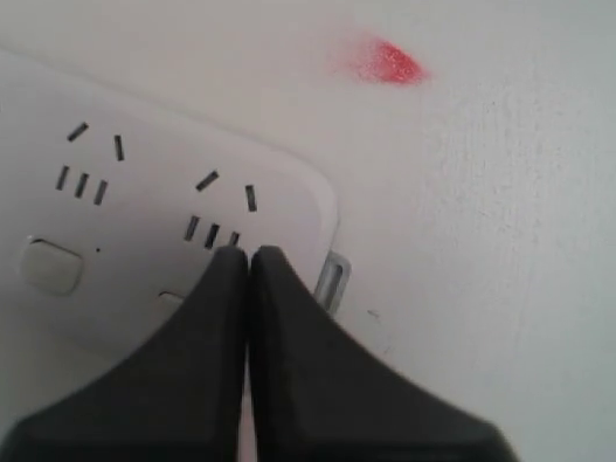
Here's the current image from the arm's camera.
What's the planar correction from the current tool axis to the power strip near <9, 163>? Use inches.
Jog 2.8 inches left and 0.4 inches up.
How far does the TCP still need to travel forward to reach the level of the power strip near <9, 163>? Use inches.
2.5 inches ahead.
